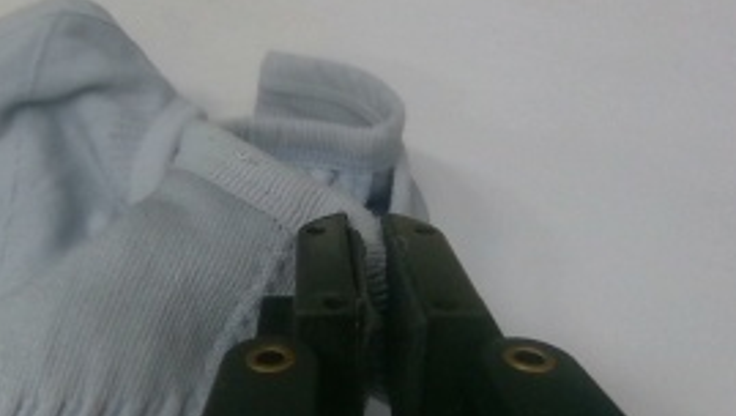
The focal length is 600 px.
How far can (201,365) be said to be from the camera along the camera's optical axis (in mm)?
135

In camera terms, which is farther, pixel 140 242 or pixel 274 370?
pixel 140 242

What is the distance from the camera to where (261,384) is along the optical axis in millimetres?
65

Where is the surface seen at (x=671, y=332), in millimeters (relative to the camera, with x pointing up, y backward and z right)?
(-43, -216, 104)

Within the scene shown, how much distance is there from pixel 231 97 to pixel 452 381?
0.227m

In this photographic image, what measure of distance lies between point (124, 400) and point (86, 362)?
0.037ft

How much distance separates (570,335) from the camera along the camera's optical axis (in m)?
0.214

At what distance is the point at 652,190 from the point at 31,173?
23.6cm

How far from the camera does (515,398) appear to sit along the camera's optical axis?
0.066 meters

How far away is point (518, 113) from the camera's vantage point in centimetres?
27.6

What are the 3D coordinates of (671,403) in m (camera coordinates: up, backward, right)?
(-0.064, -0.201, 0.098)

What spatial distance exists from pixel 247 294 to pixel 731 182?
208mm

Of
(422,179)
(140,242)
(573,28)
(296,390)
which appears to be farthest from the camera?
(573,28)

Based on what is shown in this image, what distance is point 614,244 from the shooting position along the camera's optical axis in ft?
0.776

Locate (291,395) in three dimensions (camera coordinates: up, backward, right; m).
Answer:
(-0.020, -0.063, -0.008)

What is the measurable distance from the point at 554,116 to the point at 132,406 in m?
0.220

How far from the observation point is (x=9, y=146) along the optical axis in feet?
0.639

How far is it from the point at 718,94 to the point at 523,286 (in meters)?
0.139

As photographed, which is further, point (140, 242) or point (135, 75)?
point (135, 75)

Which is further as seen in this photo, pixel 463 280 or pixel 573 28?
pixel 573 28

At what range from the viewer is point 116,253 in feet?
0.479

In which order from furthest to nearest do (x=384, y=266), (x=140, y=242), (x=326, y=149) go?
(x=326, y=149), (x=140, y=242), (x=384, y=266)

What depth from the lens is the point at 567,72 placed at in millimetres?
292
